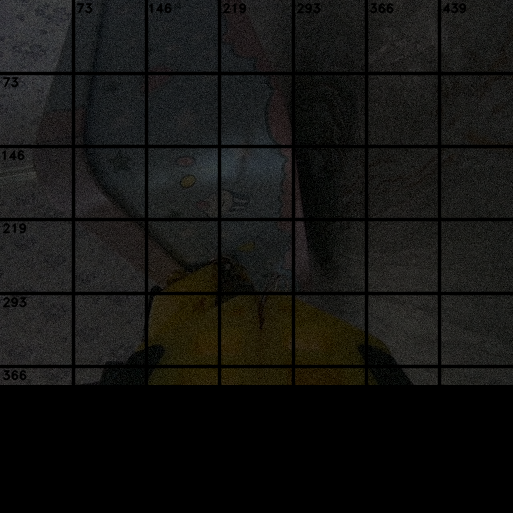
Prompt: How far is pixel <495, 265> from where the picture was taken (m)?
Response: around 0.079 meters

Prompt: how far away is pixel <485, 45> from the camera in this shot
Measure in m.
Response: around 0.069 meters

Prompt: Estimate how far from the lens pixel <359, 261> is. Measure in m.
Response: around 0.155 meters

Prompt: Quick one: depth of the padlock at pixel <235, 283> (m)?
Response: around 0.133 meters

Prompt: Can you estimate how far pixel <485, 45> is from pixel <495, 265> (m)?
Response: around 0.054 meters

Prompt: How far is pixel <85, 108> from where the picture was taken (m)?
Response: around 0.099 meters

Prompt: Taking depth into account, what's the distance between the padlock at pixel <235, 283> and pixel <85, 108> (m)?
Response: around 0.087 meters

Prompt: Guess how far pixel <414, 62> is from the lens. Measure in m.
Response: around 0.091 meters

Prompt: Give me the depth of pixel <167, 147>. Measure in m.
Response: around 0.094 meters

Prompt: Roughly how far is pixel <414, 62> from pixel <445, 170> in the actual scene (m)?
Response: around 0.033 meters

